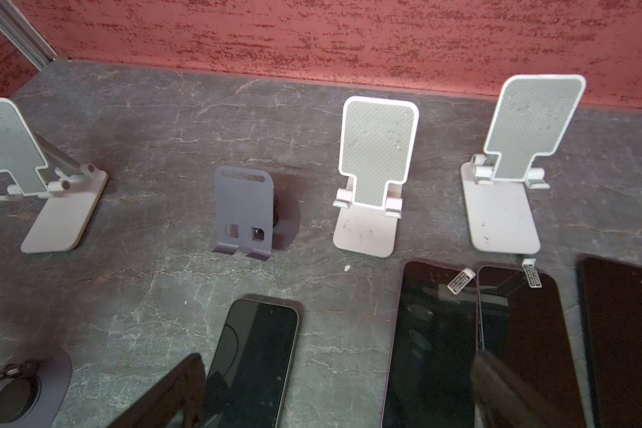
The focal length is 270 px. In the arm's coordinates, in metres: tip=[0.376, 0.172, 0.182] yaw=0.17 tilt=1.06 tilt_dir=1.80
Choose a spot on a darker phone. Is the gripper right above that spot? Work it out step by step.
Darker phone: pixel (429, 400)
Where the gripper would land: (354, 396)
Offset right in the picture ≈ 0.061 m
Offset up in the picture ≈ -0.002 m
Picture right, in the arm's axes = (cos(yaw), sin(yaw)) = (cos(0.17), sin(0.17)) = (0.986, 0.169)
Picture up, in the arm's axes = (-sin(yaw), cos(yaw)) = (-0.169, 0.986)
Move = offset right × picture right + offset up × picture up = 0.061 × (0.986, 0.169) + (-0.002) × (-0.169, 0.986) = (0.060, 0.008) m
Goal = tip + move = (0.376, 0.172) + (0.060, 0.008) = (0.436, 0.180) m
Distance to move = √(0.060² + 0.008²) = 0.061 m
Lined up (within 0.02 m)? 0.061 ≥ 0.02, so no
